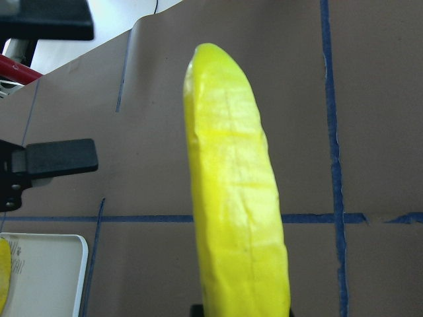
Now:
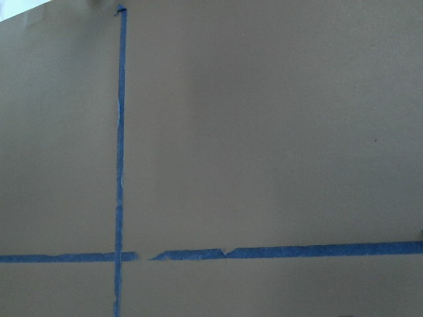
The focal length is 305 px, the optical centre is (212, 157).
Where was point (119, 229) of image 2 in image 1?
[338, 188]
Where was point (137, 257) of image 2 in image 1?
[365, 218]
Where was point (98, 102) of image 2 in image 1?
[298, 59]
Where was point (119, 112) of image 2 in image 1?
[326, 66]
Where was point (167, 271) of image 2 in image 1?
[415, 235]
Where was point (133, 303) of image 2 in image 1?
[366, 271]
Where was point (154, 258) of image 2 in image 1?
[394, 221]
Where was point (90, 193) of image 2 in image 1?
[295, 152]
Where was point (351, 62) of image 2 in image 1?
out of view
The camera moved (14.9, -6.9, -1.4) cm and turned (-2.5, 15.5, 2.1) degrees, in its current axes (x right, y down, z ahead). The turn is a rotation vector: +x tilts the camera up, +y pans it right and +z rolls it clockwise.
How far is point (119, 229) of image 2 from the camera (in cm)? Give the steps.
Match in image 1: (338, 188)
Lens distortion: small
Corrected for the turn = (338, 188) rotated by (2.5, -15.5, -2.1) degrees = (250, 170)
Disparity in x = 250 - 119 = 131 px
Pixels from centre = 250 - 212 = 38 px
Depth = (focal length × move right - pixels from centre × move ahead) / disparity = (305 × 14.9 - 38 × (-1.4)) / 131 = (4544.5 - (-53.2)) / 131 = 4597.7 / 131 = 35.1 cm
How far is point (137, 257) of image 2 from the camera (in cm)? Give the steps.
Match in image 1: (365, 218)
Lens distortion: small
Corrected for the turn = (365, 218) rotated by (2.5, -15.5, -2.1) degrees = (273, 196)
Disparity in x = 273 - 137 = 136 px
Pixels from centre = 273 - 212 = 61 px
Depth = (focal length × move right - pixels from centre × move ahead) / disparity = (305 × 14.9 - 61 × (-1.4)) / 136 = (4544.5 - (-85.4)) / 136 = 4629.9 / 136 = 34.0 cm
